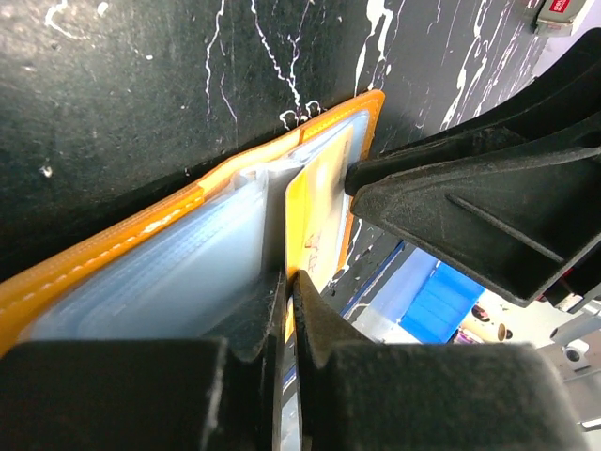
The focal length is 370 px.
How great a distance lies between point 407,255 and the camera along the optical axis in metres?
0.441

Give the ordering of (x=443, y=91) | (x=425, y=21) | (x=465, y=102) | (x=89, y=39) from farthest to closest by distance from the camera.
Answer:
(x=465, y=102) → (x=443, y=91) → (x=425, y=21) → (x=89, y=39)

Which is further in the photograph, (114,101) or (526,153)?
(526,153)

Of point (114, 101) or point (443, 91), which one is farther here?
point (443, 91)

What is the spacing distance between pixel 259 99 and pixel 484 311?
304.1cm

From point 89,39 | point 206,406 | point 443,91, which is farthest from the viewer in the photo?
point 443,91

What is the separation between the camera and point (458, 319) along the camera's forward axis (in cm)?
83.1

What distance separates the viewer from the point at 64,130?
64 millimetres

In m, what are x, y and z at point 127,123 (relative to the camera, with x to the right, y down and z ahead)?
(-0.033, -0.021, 0.073)

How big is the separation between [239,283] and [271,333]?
0.036m

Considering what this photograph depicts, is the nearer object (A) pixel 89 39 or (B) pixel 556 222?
(A) pixel 89 39

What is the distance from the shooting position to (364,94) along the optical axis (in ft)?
0.479

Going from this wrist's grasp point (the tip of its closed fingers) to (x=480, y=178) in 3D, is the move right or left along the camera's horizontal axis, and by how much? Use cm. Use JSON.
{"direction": "right", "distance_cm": 6.9}

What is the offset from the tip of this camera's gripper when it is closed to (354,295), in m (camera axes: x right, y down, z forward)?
(0.056, 0.041, 0.181)

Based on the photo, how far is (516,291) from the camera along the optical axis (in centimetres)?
14.6

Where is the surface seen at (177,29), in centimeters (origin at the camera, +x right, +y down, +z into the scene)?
(-2.3, -3.9, 7.1)

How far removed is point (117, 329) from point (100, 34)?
0.058 metres

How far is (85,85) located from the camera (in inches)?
2.49

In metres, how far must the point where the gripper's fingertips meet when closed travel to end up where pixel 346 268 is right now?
0.116

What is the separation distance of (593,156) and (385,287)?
319mm

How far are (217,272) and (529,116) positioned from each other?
0.139 m

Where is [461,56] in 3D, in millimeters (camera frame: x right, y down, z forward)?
(105, -107, 228)

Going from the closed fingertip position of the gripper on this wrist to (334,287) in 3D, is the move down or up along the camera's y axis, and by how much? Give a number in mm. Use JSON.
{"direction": "down", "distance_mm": 24}

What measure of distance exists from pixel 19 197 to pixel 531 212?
15.6 centimetres

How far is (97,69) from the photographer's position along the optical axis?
0.063m

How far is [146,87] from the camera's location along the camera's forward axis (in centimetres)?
7.2

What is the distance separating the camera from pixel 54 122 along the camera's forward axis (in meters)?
0.062
